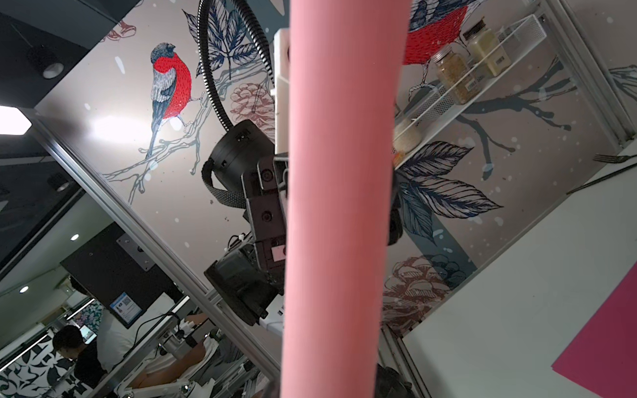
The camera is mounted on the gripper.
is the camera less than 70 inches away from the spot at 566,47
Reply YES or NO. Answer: YES
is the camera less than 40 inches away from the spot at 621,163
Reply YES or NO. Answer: YES
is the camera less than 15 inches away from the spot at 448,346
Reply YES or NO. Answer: NO
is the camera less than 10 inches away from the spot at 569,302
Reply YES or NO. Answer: NO
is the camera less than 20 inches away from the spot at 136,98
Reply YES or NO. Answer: NO
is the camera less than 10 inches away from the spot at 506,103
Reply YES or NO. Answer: NO
